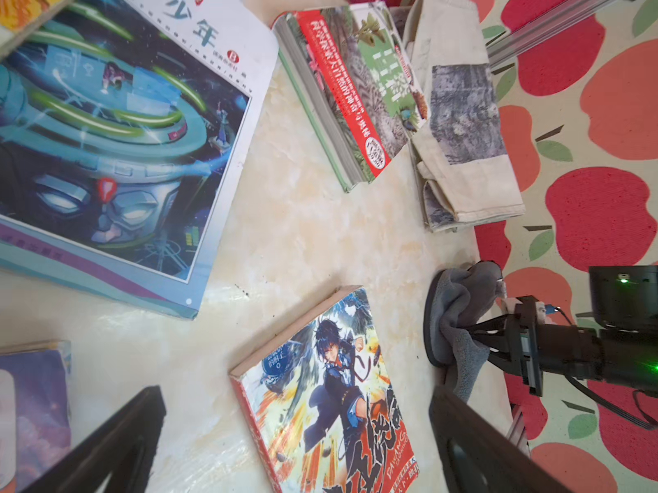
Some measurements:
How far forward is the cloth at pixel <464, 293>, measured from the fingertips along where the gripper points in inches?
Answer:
10.6 inches
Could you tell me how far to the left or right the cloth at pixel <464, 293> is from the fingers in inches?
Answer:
Right 9.8 inches
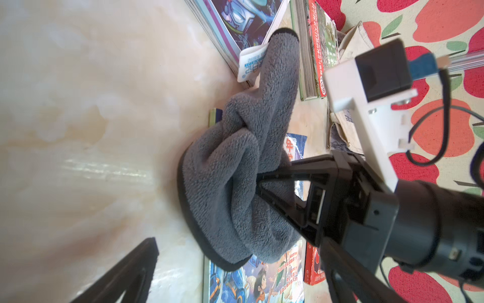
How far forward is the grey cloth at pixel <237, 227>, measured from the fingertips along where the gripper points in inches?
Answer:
1.5 inches
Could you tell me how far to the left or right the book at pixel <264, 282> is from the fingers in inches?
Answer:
Right 1.3 inches
